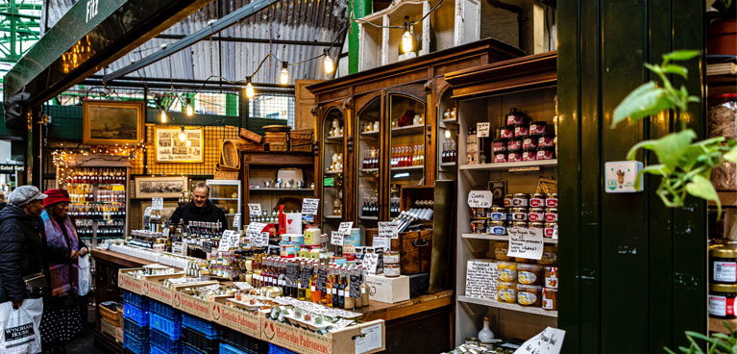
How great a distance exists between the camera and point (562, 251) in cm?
209

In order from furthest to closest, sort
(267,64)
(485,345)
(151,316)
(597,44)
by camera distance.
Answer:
(267,64), (151,316), (485,345), (597,44)

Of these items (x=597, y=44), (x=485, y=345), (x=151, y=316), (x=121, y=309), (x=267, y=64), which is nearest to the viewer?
(x=597, y=44)

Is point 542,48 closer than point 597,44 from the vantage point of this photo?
No

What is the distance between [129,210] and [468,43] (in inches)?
273

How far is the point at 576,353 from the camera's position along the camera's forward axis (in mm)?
2027

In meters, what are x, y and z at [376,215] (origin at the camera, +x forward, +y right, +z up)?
(5.46, 0.08, -0.42)

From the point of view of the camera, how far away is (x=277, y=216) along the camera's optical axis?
25.9 feet

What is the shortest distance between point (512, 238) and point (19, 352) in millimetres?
4064

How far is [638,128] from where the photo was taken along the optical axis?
186 cm

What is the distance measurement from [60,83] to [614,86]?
19.4ft

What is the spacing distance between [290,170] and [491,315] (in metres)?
4.91

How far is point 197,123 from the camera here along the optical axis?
31.1 ft

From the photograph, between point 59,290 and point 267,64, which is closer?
point 59,290

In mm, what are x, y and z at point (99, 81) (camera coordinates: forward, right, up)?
(8875, -4699, 1670)

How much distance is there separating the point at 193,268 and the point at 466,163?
94.8 inches

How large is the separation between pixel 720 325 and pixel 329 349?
62.3 inches

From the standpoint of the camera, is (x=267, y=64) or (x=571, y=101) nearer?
(x=571, y=101)

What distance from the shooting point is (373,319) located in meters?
2.84

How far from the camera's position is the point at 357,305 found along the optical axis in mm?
2900

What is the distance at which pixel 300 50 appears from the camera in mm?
8969

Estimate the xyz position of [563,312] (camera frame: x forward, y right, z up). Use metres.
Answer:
(2.08, 0.80, -0.55)

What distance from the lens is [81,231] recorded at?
8547 millimetres
